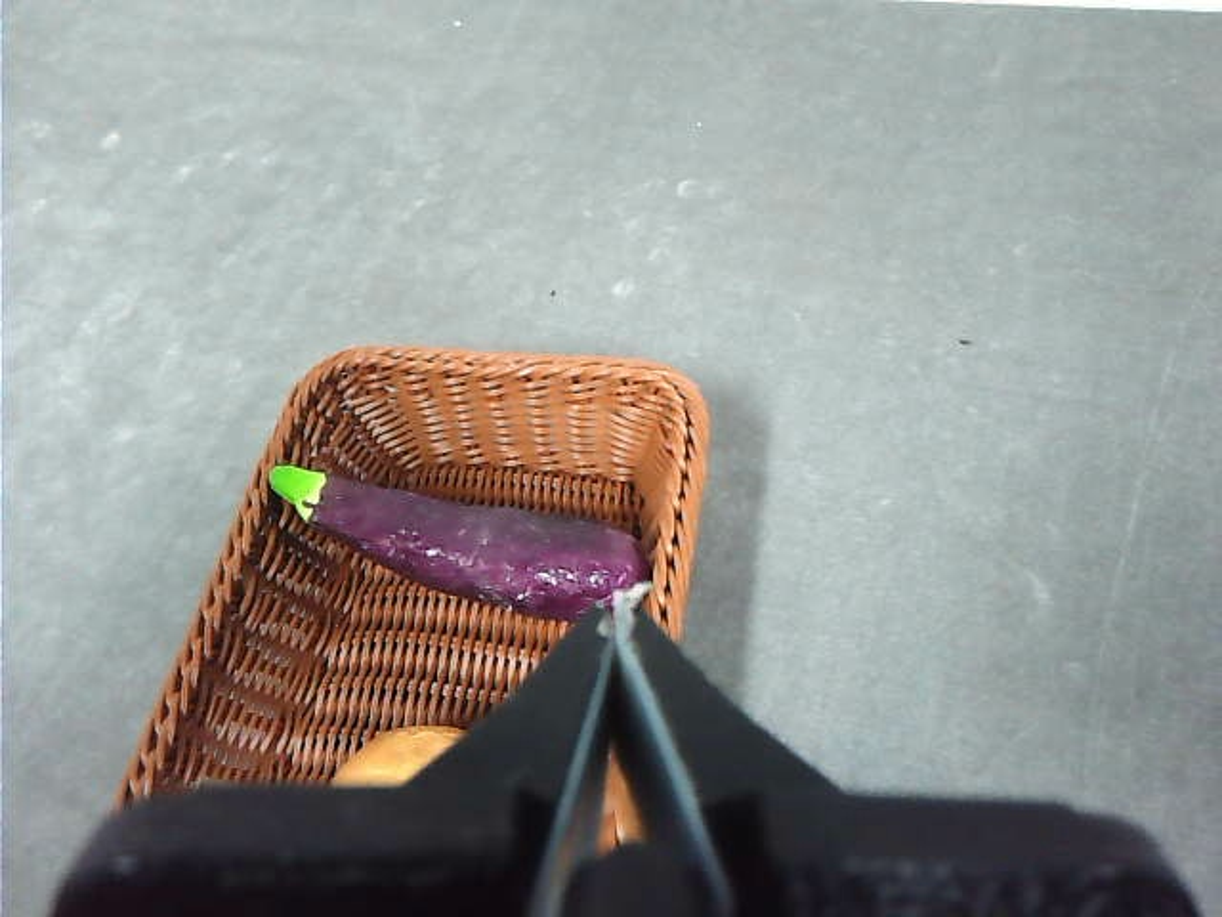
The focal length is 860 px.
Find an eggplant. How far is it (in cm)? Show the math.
Location: (541, 564)
Opposite edges: (306, 521), (640, 582)
Span in pixels = √((640 − 306)² + (582 − 521)²) = 340 px
Real span ≈ 14.0 cm
Distance from the camera = focal length × real span ÷ span in pixels = 860 × 14.0 ÷ 340 = 35.4 cm
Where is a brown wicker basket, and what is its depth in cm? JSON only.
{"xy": [316, 650], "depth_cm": 37.3}
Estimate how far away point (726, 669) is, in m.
0.369
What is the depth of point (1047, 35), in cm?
54.0
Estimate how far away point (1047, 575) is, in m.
0.372
